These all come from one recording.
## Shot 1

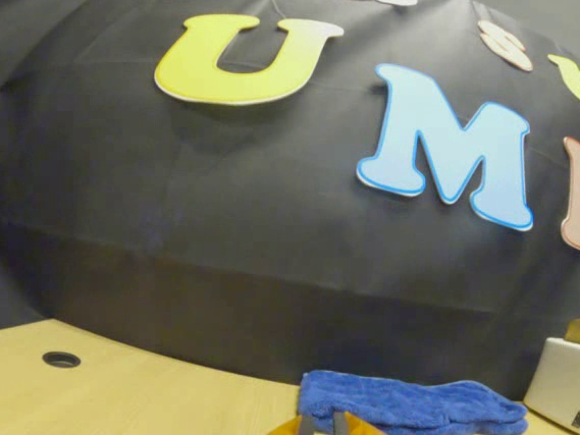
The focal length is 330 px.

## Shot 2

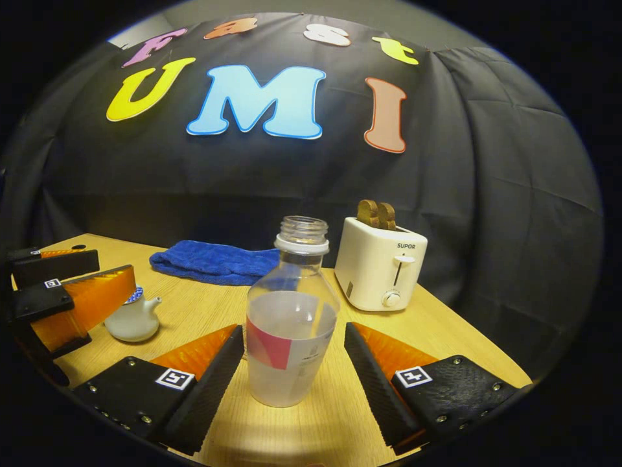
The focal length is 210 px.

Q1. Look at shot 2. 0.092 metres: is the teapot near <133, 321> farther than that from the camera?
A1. yes

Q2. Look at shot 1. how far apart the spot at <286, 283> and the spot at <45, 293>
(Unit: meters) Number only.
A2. 0.469

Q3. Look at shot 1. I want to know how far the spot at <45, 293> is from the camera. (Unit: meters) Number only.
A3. 0.480

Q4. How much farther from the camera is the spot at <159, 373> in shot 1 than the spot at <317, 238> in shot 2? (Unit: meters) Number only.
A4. 0.278

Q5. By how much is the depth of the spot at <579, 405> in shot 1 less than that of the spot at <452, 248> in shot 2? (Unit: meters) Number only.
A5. 0.292

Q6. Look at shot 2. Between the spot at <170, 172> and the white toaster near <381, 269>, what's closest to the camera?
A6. white toaster near <381, 269>

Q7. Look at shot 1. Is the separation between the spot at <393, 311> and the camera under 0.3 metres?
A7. no

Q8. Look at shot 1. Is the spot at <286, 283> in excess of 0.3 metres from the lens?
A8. yes

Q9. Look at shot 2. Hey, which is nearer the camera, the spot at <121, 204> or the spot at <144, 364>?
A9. spot at <144, 364>

